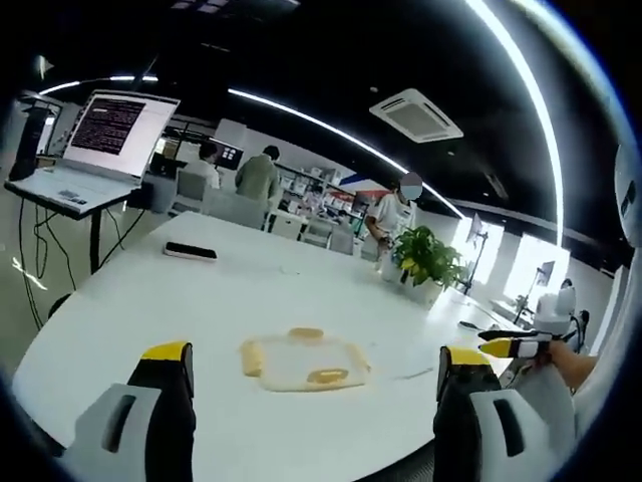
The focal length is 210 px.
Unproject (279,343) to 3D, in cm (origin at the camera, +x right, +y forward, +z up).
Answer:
(-6.2, 30.7, -15.1)

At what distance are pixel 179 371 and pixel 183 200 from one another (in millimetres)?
2627

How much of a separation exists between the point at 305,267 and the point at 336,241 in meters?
2.541

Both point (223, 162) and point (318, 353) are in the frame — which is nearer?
point (318, 353)

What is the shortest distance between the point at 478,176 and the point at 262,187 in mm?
4169

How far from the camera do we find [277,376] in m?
0.236

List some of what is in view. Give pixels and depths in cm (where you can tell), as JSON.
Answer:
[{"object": "clear container", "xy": [303, 363]}, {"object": "white table", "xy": [150, 301], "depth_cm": 25.3}]

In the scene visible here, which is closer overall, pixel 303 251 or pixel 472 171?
pixel 303 251

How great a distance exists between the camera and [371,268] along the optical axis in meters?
1.289

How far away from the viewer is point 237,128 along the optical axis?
14.260ft

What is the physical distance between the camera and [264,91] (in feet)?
10.636

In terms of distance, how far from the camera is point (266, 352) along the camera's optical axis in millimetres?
275

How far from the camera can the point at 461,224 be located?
4882 millimetres

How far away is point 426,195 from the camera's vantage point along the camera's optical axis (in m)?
5.204

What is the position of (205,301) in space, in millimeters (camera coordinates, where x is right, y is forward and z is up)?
(-203, 333, -96)

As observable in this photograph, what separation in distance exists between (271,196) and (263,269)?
2584mm

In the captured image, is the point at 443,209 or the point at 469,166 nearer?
the point at 469,166

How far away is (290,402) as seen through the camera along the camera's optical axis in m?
0.199
